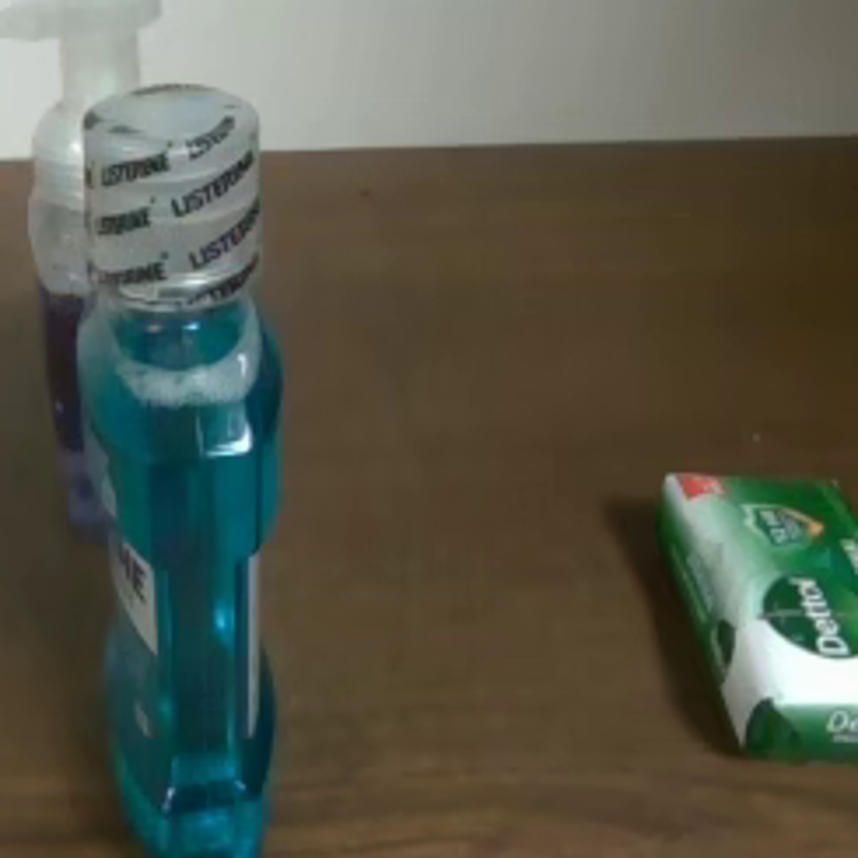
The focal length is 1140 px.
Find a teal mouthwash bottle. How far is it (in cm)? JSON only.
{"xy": [176, 344], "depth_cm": 20.4}
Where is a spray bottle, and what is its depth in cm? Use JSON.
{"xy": [92, 8], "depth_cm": 58.7}
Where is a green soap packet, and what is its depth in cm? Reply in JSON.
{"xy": [807, 621], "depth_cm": 28.9}
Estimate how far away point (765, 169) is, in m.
0.629
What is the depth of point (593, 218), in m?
0.571
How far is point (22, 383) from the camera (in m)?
0.437
